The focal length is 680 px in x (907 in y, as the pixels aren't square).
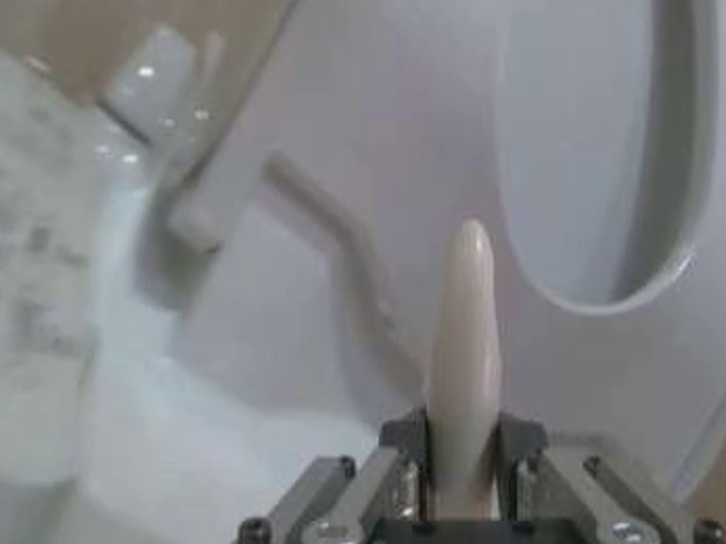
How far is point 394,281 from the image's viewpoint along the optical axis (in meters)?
0.36

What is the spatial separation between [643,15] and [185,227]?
371 millimetres

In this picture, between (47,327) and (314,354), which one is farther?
(314,354)

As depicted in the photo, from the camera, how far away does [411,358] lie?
384 millimetres

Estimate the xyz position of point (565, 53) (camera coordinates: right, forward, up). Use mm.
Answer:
(145, 470, 118)

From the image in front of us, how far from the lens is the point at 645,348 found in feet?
1.41

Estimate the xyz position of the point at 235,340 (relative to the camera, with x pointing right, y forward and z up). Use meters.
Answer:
(-0.062, 0.341, -0.024)

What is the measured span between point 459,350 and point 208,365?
0.601 ft

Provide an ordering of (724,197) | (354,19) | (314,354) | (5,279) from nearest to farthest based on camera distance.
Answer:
1. (5,279)
2. (354,19)
3. (314,354)
4. (724,197)

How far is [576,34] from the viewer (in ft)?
1.55

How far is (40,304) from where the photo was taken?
20.5cm

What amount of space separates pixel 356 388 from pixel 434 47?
148 millimetres

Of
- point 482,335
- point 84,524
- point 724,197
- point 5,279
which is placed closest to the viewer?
point 482,335

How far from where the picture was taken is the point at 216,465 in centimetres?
32.0

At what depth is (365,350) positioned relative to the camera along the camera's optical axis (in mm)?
378

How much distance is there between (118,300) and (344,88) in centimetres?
12.4

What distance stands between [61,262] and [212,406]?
0.368ft

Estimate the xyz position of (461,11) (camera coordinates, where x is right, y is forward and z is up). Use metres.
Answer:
(0.050, 0.338, 0.099)

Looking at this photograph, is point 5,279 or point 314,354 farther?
point 314,354

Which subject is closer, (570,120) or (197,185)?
(197,185)

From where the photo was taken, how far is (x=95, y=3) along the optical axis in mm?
590

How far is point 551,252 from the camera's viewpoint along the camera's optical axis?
0.48m

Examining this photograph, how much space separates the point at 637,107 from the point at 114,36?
0.44 m
